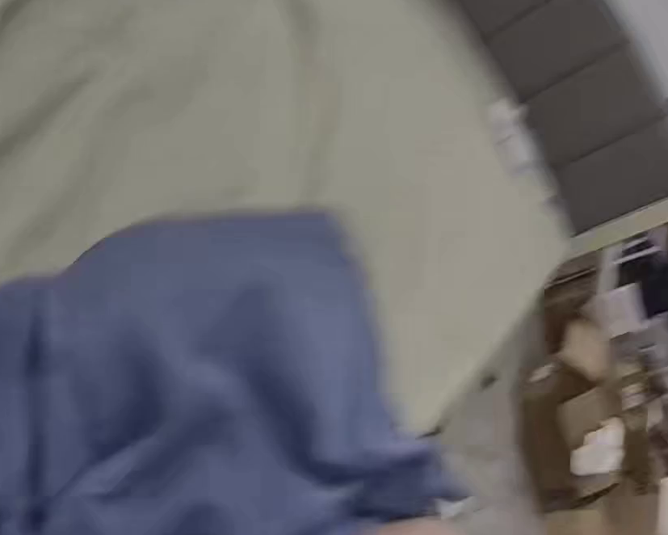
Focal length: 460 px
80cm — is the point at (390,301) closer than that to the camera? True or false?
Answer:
True.
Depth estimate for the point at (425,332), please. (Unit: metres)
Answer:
Somewhere near 0.390m.
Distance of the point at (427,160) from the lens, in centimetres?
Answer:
I'd estimate 54.0cm.
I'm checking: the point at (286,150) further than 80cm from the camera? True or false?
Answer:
False.
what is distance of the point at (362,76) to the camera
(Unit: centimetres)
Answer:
I'd estimate 48.7cm.
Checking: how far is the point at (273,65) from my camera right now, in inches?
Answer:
Somewhere near 13.7in.
